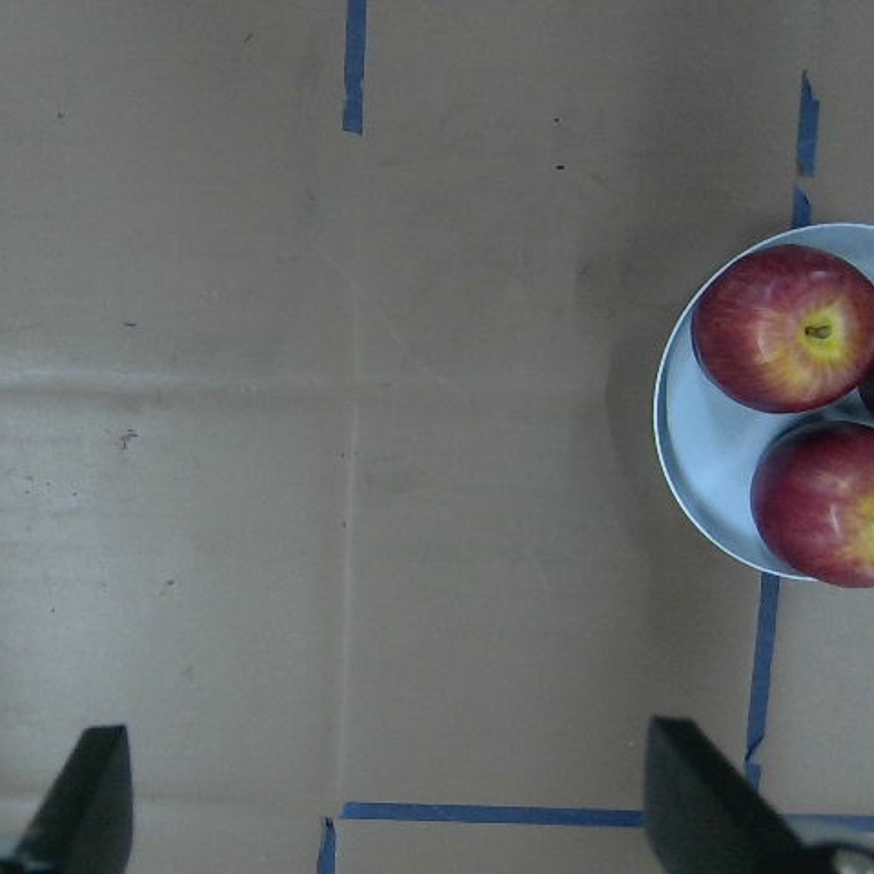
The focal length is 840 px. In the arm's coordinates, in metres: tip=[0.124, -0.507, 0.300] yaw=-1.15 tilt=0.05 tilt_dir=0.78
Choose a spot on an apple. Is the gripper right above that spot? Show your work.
Apple: at (787, 326)
Going straight down, the gripper lands at: (355, 518)
Offset right in the image ≈ 0.194 m
Offset up in the image ≈ 0.095 m
Image right, in the arm's axes = (cos(yaw), sin(yaw)) = (cos(-1.15), sin(-1.15)) = (0.408, -0.913)
Image up, in the arm's axes = (-sin(yaw), cos(yaw)) = (0.913, 0.408)
Move = offset right * image right + offset up * image up = 0.194 * (0.408, -0.913) + 0.095 * (0.913, 0.408) = (0.166, -0.138) m
Goal = tip + move = (0.124, -0.507) + (0.166, -0.138) = (0.290, -0.645) m
Distance to move = sqrt(0.166^2 + (-0.138)^2) = 0.216 m
Lined up (within 0.02 m)? 0.216 >= 0.02, so no
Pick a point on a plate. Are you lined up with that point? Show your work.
Plate: at (711, 437)
Going straight down, the gripper lands at: (355, 518)
Offset right in the image ≈ 0.189 m
Offset up in the image ≈ 0.043 m
Image right, in the arm's axes = (cos(yaw), sin(yaw)) = (cos(-1.15), sin(-1.15)) = (0.408, -0.913)
Image up, in the arm's axes = (-sin(yaw), cos(yaw)) = (0.913, 0.408)
Move = offset right * image right + offset up * image up = 0.189 * (0.408, -0.913) + 0.043 * (0.913, 0.408) = (0.116, -0.155) m
Goal = tip + move = (0.124, -0.507) + (0.116, -0.155) = (0.240, -0.662) m
Distance to move = sqrt(0.116^2 + (-0.155)^2) = 0.194 m
Lined up (within 0.02 m)? 0.194 >= 0.02, so no
